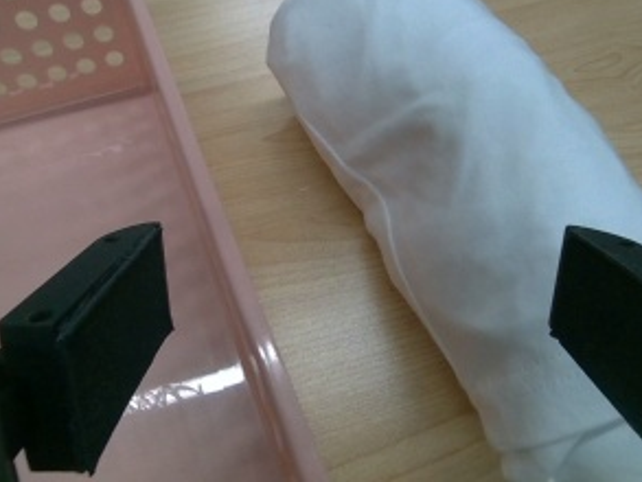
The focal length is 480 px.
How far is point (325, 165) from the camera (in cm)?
24.8
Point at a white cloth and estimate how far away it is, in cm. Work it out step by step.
Location: (472, 158)
Endpoints: (398, 284), (617, 156)
Size in the image = √((617 − 398)² + (284 − 156)²) = 254 px
Actual size ≈ 8.7 cm
Depth = focal length × actual size / size in the image = 480 × 8.7 / 254 = 16.4 cm
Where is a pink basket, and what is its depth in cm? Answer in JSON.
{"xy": [27, 150], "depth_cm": 24.7}
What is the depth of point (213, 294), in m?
0.21
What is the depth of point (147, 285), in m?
0.09
